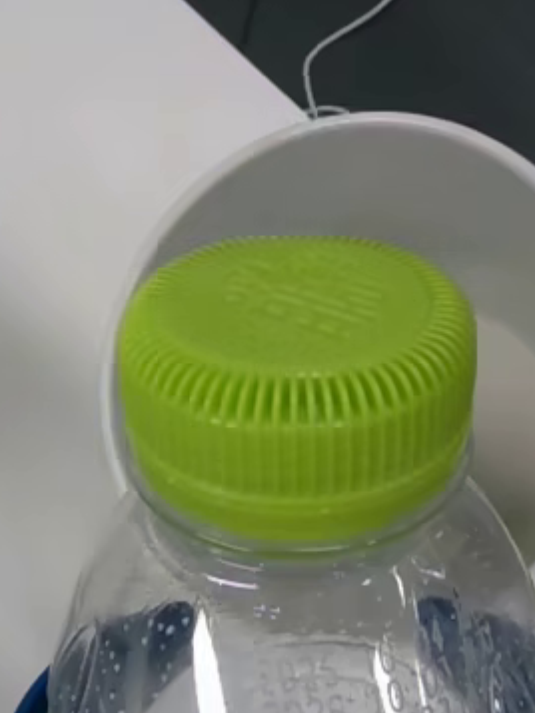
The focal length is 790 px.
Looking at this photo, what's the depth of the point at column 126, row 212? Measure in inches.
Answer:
Around 25.3 inches.
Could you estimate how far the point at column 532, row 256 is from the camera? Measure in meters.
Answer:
0.346 meters or so.
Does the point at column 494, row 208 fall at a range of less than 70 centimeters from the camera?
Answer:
yes
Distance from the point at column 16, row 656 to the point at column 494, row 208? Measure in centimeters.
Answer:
approx 48.7 centimeters
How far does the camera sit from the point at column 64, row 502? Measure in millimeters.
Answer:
It's about 610 millimeters away.
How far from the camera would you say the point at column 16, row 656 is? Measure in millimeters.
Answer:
Depth: 598 millimeters.
